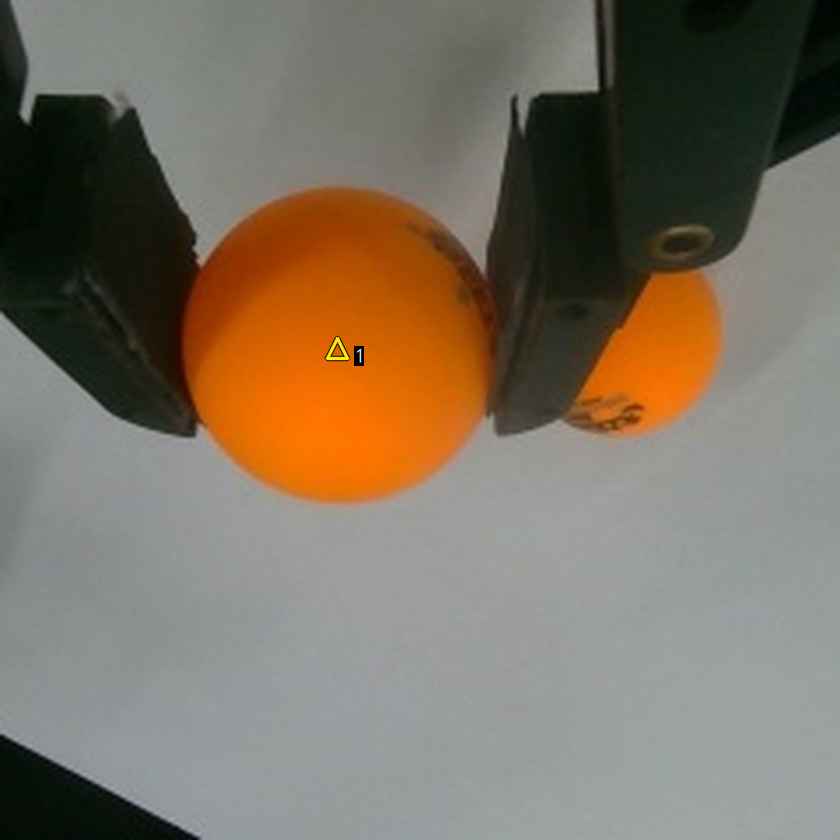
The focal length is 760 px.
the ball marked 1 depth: 7.1 cm
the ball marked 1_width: 3.2 cm
